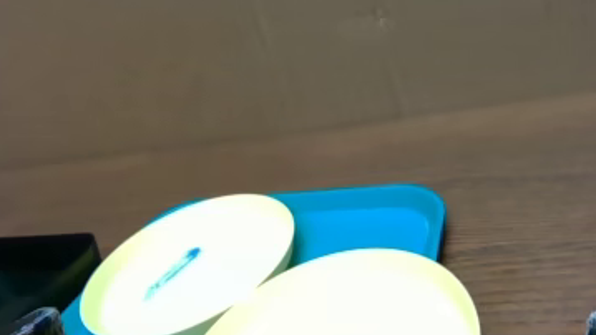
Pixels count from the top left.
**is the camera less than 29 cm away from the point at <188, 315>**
no

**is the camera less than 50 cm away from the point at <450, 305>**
yes

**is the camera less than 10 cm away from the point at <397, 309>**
no

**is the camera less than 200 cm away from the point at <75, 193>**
yes

